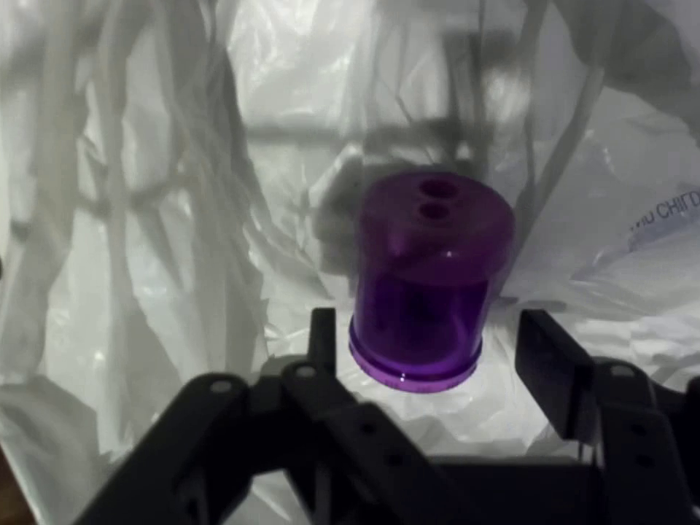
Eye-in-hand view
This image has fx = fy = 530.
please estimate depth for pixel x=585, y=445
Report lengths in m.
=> 0.119m
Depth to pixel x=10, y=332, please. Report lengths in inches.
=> 5.5in
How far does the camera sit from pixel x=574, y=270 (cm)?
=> 18.4cm
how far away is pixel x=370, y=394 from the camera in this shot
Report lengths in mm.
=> 239mm
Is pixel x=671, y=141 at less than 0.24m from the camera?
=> yes
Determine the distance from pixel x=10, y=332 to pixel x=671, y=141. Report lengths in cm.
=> 19.0cm
